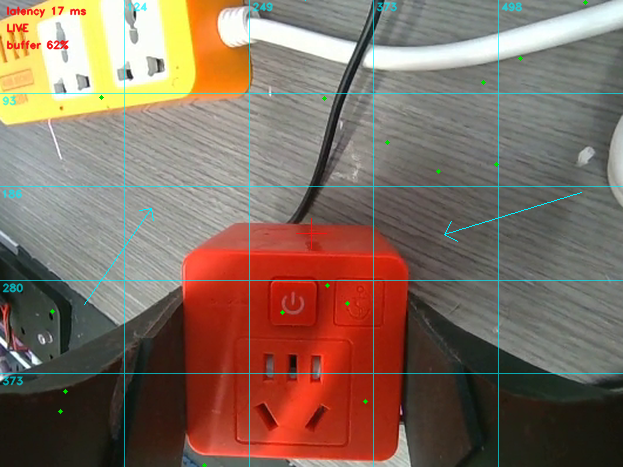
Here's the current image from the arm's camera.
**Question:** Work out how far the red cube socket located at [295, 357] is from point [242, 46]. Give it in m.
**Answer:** Approximately 0.125 meters.

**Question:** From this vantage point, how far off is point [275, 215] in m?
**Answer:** Estimated at 0.200 meters.

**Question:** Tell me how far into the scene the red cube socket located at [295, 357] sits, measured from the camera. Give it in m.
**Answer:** Depth: 0.116 meters.

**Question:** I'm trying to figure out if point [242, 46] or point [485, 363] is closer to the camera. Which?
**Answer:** It looks like point [485, 363] is nearer.

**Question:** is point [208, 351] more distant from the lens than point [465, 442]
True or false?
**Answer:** true

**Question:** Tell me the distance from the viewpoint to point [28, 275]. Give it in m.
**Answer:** 0.333 meters from the camera.

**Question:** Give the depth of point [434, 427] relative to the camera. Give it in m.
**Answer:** 0.097 meters or so.

